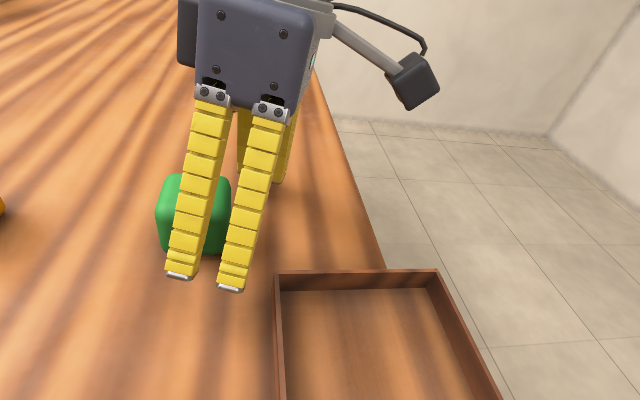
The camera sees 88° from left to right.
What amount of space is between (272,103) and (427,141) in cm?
235.7

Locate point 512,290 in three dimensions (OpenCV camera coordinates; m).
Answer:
(0.829, 0.390, 1.419)

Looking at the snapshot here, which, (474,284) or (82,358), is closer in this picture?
(82,358)

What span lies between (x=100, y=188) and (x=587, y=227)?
2.35 m

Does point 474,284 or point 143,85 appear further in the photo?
point 474,284

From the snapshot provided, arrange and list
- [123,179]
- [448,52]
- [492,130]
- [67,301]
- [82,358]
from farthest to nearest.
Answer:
[492,130] > [448,52] > [123,179] > [67,301] > [82,358]

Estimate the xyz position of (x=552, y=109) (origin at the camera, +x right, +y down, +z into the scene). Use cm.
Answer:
(184.5, -71.8, 261.5)

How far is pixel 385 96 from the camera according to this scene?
233.0cm

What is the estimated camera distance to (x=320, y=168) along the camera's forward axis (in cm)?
37.6

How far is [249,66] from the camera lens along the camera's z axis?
15.8cm

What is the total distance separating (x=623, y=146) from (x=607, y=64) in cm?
61.2

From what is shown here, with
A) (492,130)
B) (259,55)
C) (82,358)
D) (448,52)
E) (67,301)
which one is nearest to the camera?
(259,55)

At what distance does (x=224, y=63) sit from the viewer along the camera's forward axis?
15.9 centimetres

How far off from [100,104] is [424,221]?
59.69 inches

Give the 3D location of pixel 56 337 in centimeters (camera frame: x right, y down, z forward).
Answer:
(-15.6, 8.1, 19.5)

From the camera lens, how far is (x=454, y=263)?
4.859 feet

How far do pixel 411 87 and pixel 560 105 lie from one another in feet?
10.18

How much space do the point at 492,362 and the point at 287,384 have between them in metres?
1.23

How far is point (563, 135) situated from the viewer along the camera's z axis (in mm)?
2642

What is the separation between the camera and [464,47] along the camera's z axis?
7.152 ft

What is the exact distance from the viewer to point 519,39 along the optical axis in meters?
2.20

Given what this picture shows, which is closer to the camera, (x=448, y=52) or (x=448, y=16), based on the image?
(x=448, y=16)

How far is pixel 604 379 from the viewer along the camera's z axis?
3.854 feet
